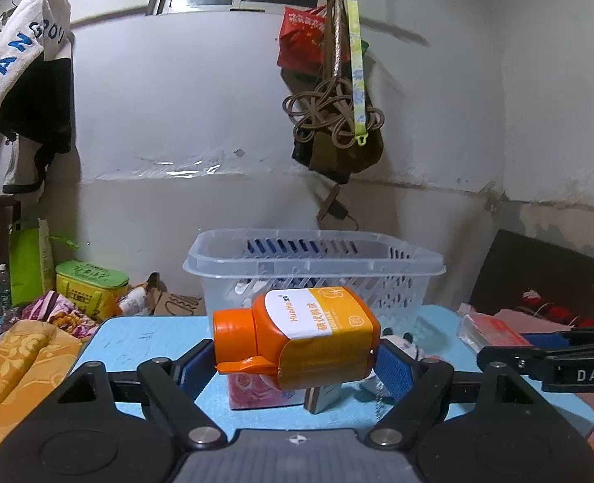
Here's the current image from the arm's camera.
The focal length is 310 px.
Estimate the true distance between point (389,375) and point (301,421). In cm, please. Answer in JSON.
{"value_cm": 15.9}
So how far away from us is point (167,306) in this picture in cm? Answer in JSON.
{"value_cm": 101.5}
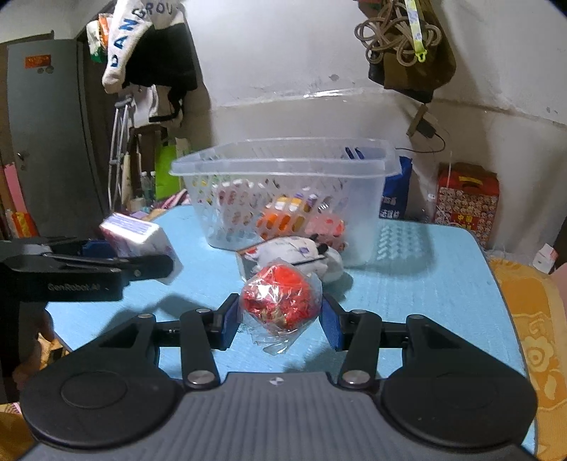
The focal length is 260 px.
Estimate the true distance between point (460,210) and point (205,120). In cm, please. Answer in JSON.
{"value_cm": 122.1}
So how far away from us is point (256,60) in this picture in cm? Answer in JSON.
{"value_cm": 95.7}
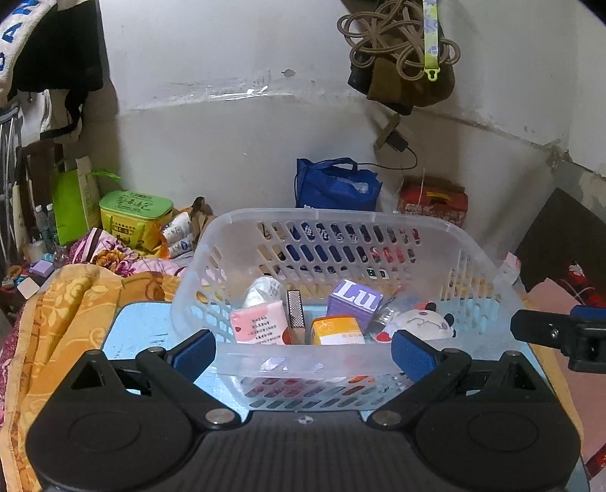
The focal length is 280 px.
Estimate the true distance between point (494,181) and point (409,58). In cm, please. Answer in JSON.
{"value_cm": 66.0}
So how far away from us is point (188,372) in this picture in cm? Answer in JSON.
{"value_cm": 10.6}
